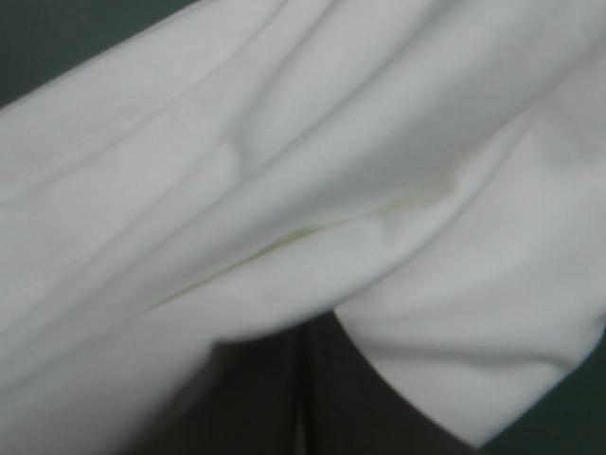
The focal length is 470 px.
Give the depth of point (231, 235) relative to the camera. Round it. approximately 4 inches
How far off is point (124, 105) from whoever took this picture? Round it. approximately 4 inches
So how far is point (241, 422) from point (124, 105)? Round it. approximately 3 inches
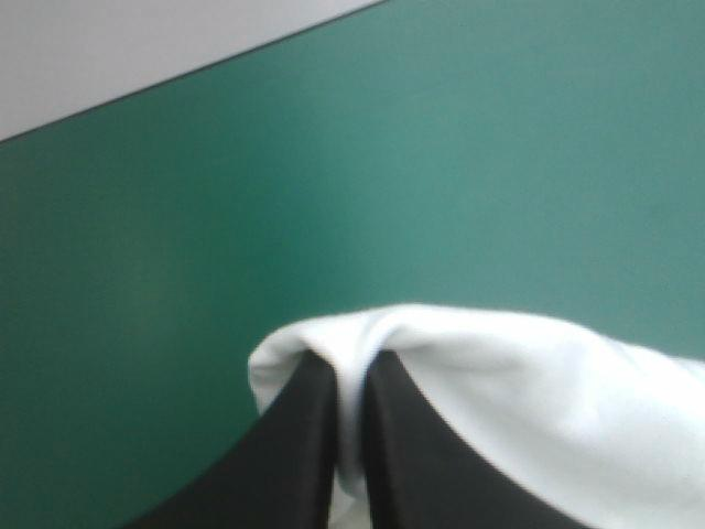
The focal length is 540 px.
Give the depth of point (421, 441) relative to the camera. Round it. approximately 3 inches
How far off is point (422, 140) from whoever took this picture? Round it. approximately 9 inches
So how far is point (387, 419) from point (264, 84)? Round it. approximately 8 inches
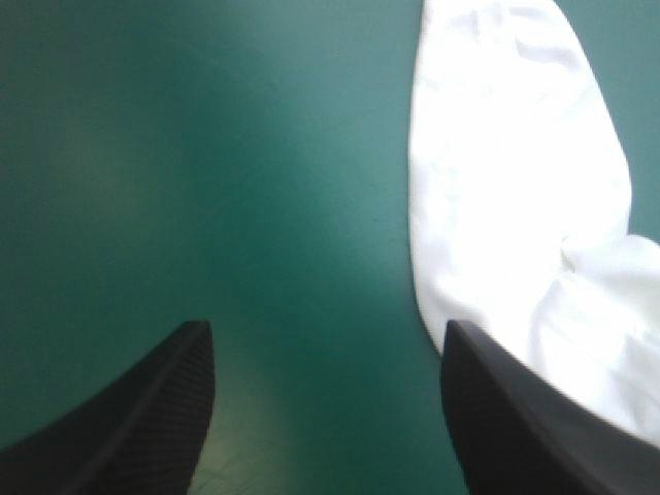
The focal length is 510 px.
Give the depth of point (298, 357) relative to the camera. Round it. approximately 13 inches
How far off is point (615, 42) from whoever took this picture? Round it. approximately 13 inches
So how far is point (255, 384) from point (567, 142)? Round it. approximately 10 inches
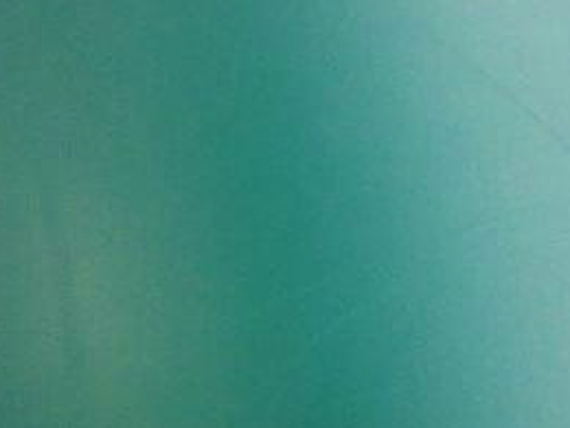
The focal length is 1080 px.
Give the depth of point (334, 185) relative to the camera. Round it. approximately 19 inches
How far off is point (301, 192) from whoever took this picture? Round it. approximately 19 inches
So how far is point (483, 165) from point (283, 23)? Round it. approximately 5 inches
